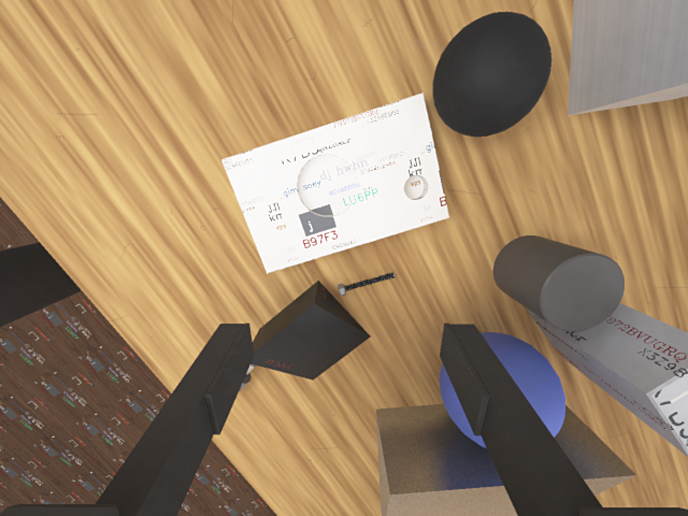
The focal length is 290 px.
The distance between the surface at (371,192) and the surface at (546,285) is 0.085 m.
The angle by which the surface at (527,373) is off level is 51 deg.
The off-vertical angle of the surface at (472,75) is 51 deg.
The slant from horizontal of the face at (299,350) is 34 deg.
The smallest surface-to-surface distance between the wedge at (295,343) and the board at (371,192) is 0.015 m.
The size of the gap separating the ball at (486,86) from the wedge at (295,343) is 0.097 m.
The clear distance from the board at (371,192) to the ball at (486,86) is 0.003 m.
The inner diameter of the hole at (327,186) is 0.029 m.
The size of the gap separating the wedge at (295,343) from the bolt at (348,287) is 0.004 m.
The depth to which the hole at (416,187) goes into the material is 0.007 m.
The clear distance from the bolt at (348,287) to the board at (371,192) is 0.020 m.
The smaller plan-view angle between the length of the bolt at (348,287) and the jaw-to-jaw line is 16 deg.
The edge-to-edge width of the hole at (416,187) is 0.012 m.
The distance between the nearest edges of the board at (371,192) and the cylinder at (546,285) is 0.040 m.
